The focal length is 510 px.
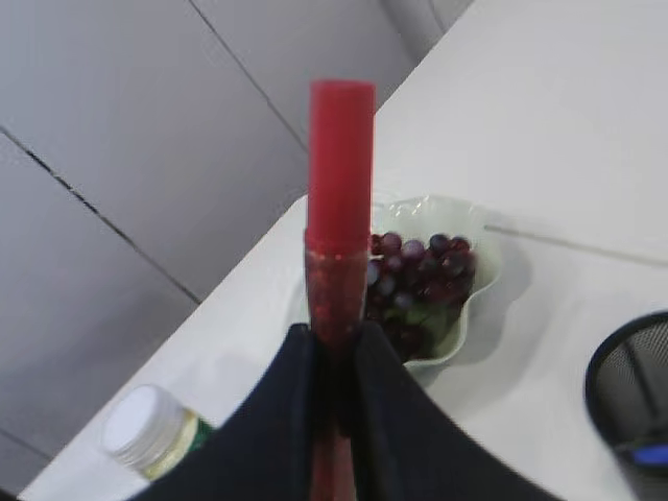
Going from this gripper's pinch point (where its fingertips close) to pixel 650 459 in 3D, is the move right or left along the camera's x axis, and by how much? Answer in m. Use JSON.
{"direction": "right", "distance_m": 0.132}

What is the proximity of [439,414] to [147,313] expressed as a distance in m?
1.087

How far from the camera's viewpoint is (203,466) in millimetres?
67

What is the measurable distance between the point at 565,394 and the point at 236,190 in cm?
88.8

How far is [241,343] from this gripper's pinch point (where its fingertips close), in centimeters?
53.6

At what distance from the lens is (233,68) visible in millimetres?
1092

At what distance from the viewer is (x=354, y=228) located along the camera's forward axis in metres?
0.098

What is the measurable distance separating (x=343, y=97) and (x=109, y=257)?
3.390 ft

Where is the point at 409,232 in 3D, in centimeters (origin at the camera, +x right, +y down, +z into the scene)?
(7.7, 0.2, 53.9)

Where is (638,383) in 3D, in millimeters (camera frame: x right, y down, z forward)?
(168, 85, 287)

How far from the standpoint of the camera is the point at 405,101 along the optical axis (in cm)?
84.7

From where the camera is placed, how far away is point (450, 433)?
2.96 inches

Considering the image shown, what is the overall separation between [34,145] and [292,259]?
0.555m

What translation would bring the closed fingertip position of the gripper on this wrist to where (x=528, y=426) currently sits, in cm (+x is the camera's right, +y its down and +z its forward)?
(13.6, 11.3, 24.2)

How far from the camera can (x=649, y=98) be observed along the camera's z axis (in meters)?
0.518

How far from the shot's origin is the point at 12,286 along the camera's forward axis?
93.7cm

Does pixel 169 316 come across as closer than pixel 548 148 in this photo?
No

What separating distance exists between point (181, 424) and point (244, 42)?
965 mm

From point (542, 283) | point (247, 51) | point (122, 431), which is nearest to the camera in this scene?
point (122, 431)

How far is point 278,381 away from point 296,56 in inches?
45.79

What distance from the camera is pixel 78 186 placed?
0.965 m

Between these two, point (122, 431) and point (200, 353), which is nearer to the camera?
point (122, 431)

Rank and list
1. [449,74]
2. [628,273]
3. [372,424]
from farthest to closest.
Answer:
[449,74]
[628,273]
[372,424]

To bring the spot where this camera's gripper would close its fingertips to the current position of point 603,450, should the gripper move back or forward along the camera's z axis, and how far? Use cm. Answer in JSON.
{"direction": "forward", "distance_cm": 20.4}

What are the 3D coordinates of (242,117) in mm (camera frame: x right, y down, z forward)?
(-205, -247, 1121)

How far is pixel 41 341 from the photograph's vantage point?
97.9cm

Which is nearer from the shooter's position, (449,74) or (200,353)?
(200,353)
